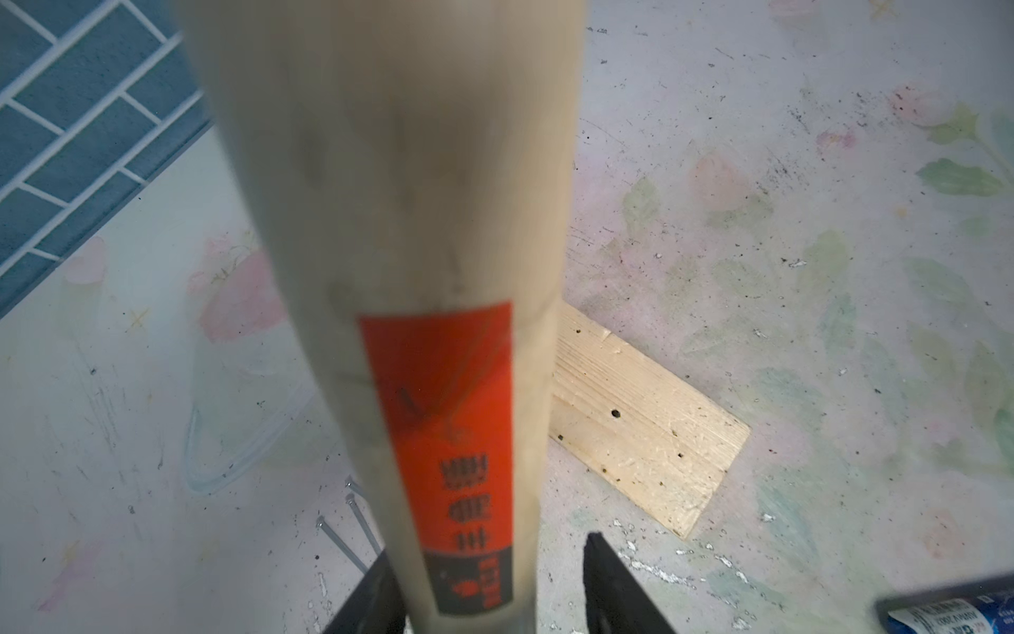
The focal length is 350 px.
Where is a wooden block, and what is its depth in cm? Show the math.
Location: (639, 426)
Edges: (592, 469), (661, 366)
Span in pixels = √((661 - 592)² + (469 - 366)²) = 124 px
Real span ≈ 7.6 cm
Distance = focal length · real span / span in pixels = 350 · 7.6 / 124 = 21.5 cm
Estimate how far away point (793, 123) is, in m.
0.290
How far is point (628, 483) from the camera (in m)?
0.220
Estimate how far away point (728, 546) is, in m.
0.241
